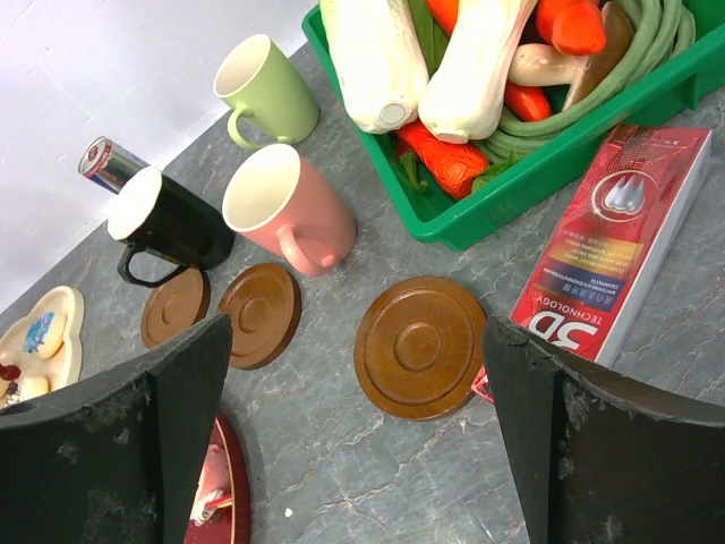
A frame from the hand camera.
the black mug @ (156, 218) lateral offset from jaws (m) ... left 0.19
nearest to gripper (the brown wooden coaster @ (263, 300) | the red toothpaste box @ (597, 266)) ... red toothpaste box
L/R of the green plastic crate @ (457, 221) w.r.t. gripper ... right
